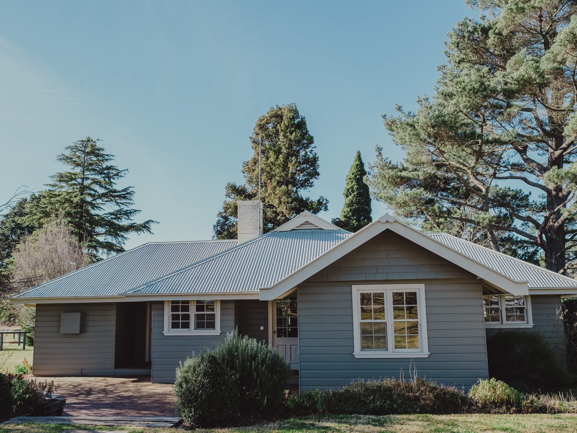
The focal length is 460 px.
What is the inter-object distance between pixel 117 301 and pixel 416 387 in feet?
30.2

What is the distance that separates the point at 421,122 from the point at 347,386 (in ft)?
46.8

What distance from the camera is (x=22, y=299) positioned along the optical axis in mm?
13811

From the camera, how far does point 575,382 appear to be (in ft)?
39.4

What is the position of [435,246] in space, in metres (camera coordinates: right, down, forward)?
(3.06, 0.63, 9.62)

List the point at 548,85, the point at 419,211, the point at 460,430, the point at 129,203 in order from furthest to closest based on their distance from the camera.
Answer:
the point at 129,203
the point at 419,211
the point at 548,85
the point at 460,430

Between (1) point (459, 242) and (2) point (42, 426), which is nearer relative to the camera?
(2) point (42, 426)

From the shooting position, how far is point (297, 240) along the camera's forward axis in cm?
1631

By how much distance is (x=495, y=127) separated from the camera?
2339 centimetres

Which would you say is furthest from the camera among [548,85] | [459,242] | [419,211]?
[419,211]

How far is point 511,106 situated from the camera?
20582mm

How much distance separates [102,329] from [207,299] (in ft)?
14.8

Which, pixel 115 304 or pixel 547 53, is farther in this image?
pixel 547 53

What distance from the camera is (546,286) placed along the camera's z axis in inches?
513

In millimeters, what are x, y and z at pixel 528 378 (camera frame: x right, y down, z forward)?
(5569, 3748, 10717)

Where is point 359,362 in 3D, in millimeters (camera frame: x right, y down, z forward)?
(1525, 3128, 9880)

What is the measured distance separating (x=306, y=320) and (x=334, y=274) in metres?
1.17

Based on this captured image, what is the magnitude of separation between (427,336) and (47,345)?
1156 cm

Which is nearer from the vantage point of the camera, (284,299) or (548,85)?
(284,299)

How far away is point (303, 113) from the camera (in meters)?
34.1

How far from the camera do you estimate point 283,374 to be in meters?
8.43

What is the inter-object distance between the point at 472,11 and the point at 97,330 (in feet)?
82.3

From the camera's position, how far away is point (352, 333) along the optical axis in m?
9.96
